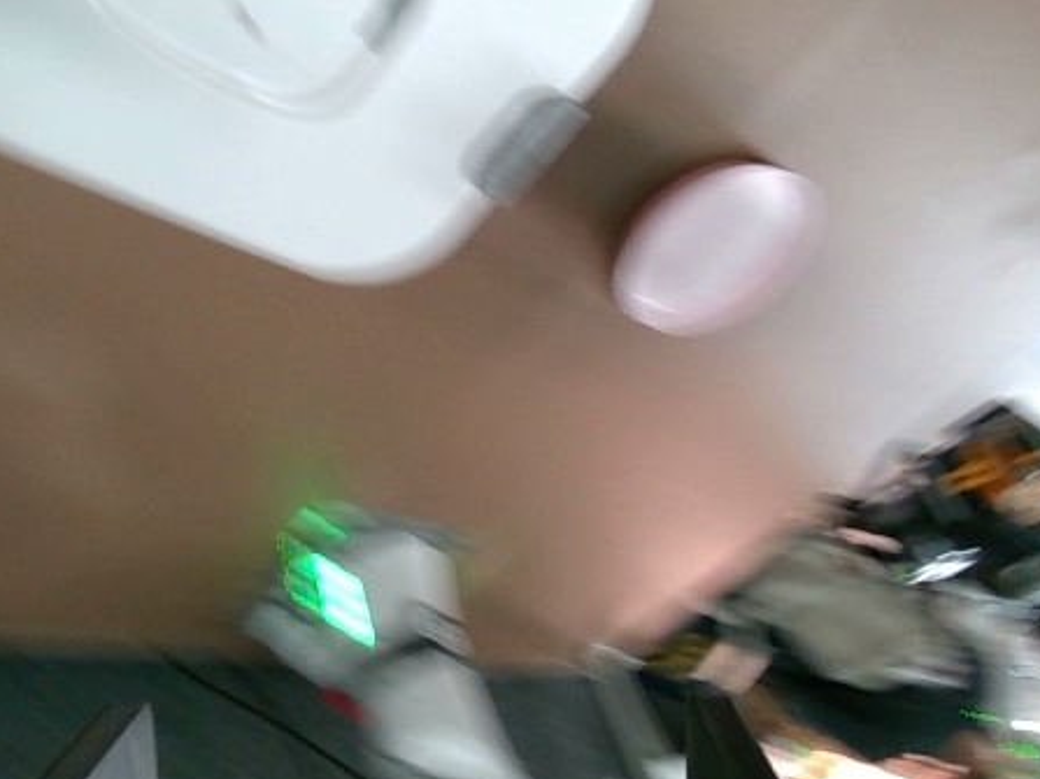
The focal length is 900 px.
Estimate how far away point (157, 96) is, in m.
0.375
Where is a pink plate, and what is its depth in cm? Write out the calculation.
Pixel: (720, 247)
Edge pixels: (644, 324), (783, 168)
Size in the image = sqrt((783 - 644)^2 + (324 - 168)^2) = 209 px
True size ≈ 18.5 cm
Depth = focal length * true size / size in the image = 900 * 18.5 / 209 = 79.7 cm
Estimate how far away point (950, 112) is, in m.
0.812
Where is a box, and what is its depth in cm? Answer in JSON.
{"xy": [194, 19], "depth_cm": 35.7}
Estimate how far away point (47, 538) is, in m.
0.785
